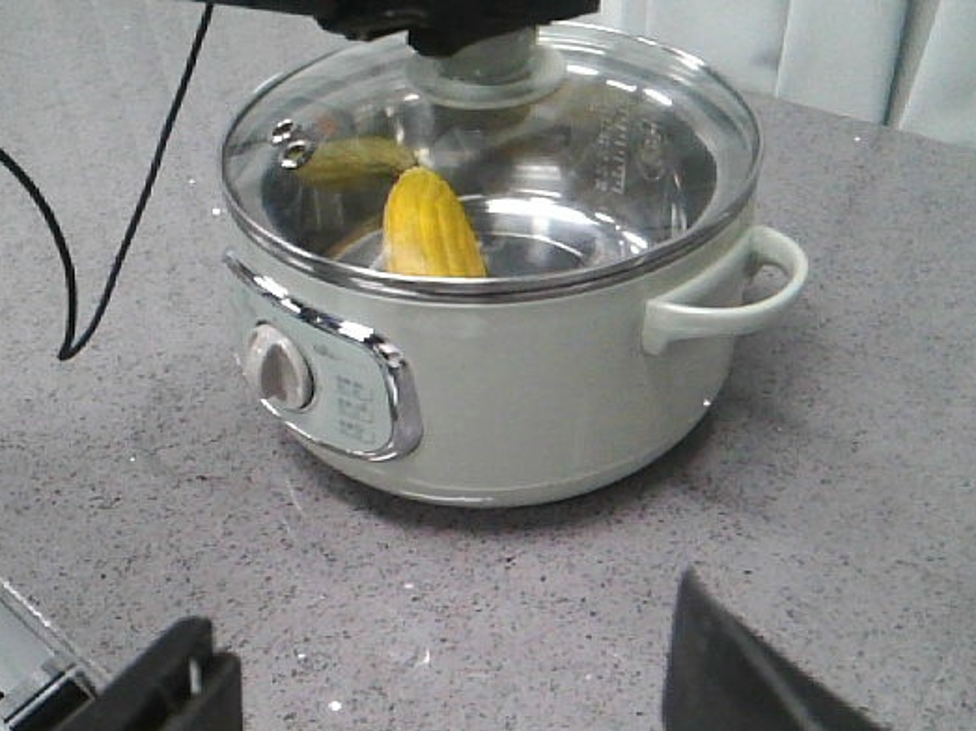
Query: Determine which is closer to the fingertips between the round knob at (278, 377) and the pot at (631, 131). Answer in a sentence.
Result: The closer one is the round knob.
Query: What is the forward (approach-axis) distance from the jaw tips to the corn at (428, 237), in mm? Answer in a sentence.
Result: I'd say 344 mm.
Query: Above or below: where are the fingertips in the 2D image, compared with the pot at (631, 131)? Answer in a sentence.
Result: The fingertips appear below the pot at (631, 131) in the 2D image.
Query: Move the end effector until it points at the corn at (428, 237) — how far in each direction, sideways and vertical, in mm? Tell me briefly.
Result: 6 mm to the left and 1 mm up.
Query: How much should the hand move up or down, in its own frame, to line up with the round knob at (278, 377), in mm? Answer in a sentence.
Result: It's 46 mm down.
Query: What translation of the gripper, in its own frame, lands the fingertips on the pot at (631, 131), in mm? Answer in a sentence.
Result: Shift 97 mm to the right, 47 mm up and 394 mm forward.
